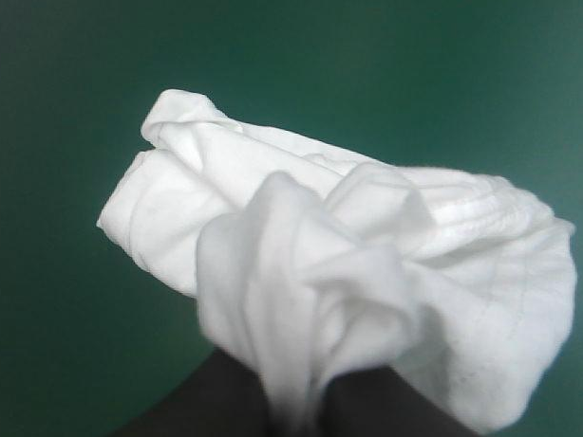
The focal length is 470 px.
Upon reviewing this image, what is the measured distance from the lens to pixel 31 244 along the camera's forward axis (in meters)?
0.419

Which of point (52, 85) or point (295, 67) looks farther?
point (52, 85)

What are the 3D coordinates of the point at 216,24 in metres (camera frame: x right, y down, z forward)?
(-0.061, -0.159, 0.378)

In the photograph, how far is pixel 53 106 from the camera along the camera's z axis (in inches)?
17.76

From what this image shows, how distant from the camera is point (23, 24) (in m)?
0.507

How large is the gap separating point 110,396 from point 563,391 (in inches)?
11.22

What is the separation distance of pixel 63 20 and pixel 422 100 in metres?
0.389

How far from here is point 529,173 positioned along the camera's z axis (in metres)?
0.252

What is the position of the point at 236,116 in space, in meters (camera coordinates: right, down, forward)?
(-0.041, -0.077, 0.348)

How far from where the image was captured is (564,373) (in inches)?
8.93

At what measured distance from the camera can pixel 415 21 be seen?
0.986 feet

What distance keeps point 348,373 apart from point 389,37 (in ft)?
0.899

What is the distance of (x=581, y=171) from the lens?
0.242 metres

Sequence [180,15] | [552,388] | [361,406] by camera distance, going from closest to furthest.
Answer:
[361,406] < [552,388] < [180,15]

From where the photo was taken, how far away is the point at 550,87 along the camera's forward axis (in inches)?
10.11

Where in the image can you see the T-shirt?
(366, 278)

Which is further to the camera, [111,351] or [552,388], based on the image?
[111,351]

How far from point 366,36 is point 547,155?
0.139 m
